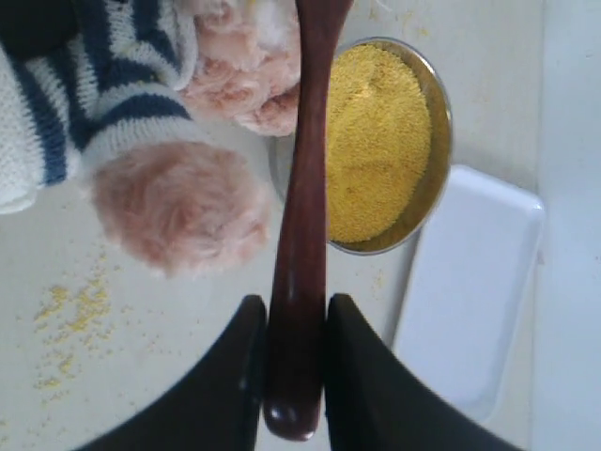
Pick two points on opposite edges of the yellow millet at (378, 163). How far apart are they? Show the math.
Physical span ≈ 12.7 cm
Edges: (378, 48), (378, 234)
Span in pixels = 234 − 48 = 186 px
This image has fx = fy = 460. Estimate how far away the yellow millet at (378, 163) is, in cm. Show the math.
Depth = focal length × physical span ÷ span in pixels = 460 × 12.7 ÷ 186 = 31.4 cm
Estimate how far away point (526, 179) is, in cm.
51.6
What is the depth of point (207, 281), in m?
0.31
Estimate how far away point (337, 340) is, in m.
0.09
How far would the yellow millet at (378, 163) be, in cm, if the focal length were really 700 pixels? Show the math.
Depth = focal length × physical span ÷ span in pixels = 700 × 12.7 ÷ 186 = 47.8 cm
